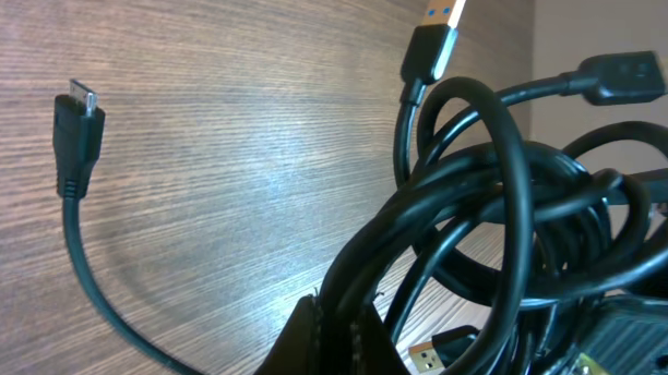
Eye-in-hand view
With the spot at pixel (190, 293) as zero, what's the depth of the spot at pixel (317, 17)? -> About 0.058 m further away.
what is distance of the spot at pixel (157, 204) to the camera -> Estimated at 0.201 m.
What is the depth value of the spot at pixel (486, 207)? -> 0.092 m or so.
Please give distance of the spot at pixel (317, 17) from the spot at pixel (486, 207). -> Roughly 0.238 m.
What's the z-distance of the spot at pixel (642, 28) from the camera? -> It's roughly 0.587 m from the lens.
